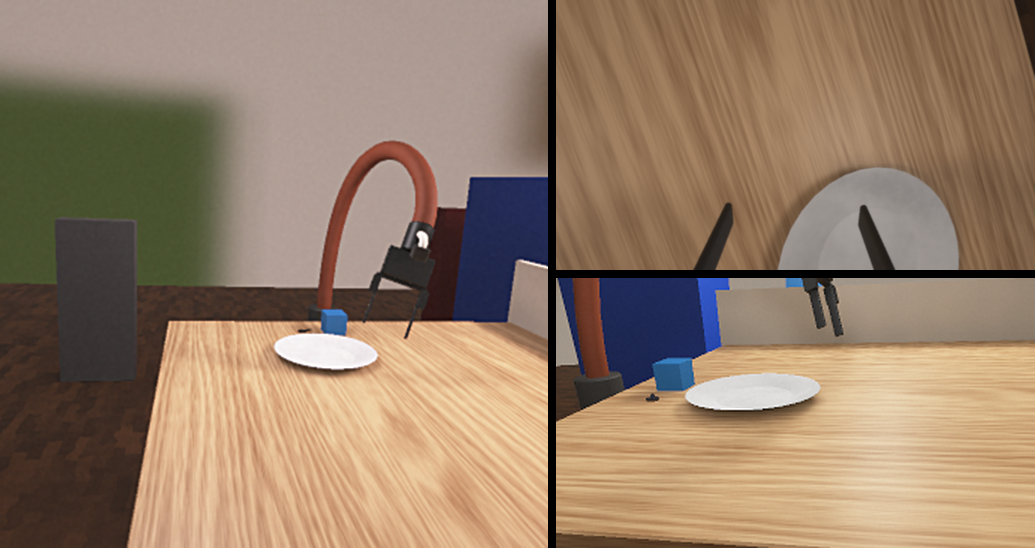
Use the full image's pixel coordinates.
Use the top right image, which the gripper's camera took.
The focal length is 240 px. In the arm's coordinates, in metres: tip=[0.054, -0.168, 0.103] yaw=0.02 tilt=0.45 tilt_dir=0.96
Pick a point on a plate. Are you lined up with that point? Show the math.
Plate: pixel (895, 217)
Spot straight below the gripper: (769, 186)
Gap right in the picture ≈ 0.153 m
Gap up in the picture ≈ -0.041 m
Picture right, in the arm's axes = (cos(yaw), sin(yaw)) = (cos(0.02), sin(0.02)) = (1.000, 0.020)
Picture up, in the arm's axes = (-sin(yaw), cos(yaw)) = (-0.020, 1.000)
Move = gap right * picture right + gap up * picture up = 0.153 * (1.000, 0.020) + (-0.041) * (-0.020, 1.000) = (0.154, -0.038) m
Target = tip + move = (0.054, -0.168) + (0.154, -0.038) = (0.208, -0.206) m
Distance to move = sqrt(0.154^2 + (-0.038)^2) = 0.159 m
Lined up (within 0.02 m)? 0.159 >= 0.02, so no
